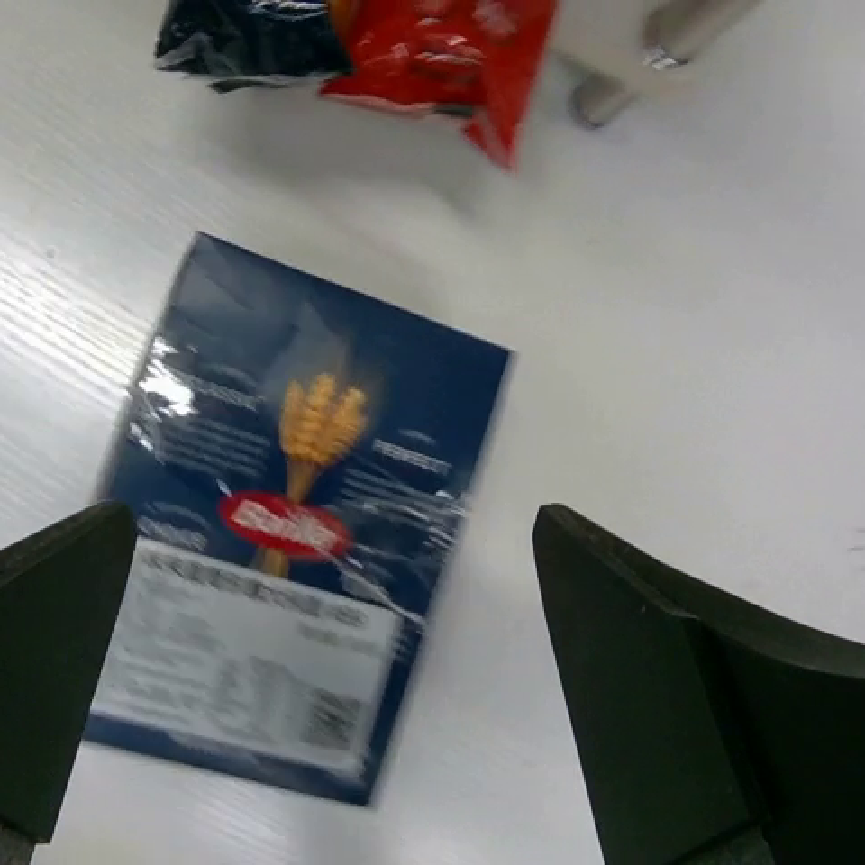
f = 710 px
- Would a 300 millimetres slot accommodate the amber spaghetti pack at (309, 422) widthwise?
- yep
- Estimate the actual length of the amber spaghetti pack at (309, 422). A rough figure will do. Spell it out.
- one hundred ninety-three millimetres
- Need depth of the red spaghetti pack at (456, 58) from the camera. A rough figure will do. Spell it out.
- two hundred sixty-nine millimetres
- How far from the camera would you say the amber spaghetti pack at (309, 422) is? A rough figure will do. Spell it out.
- two hundred eighty-two millimetres
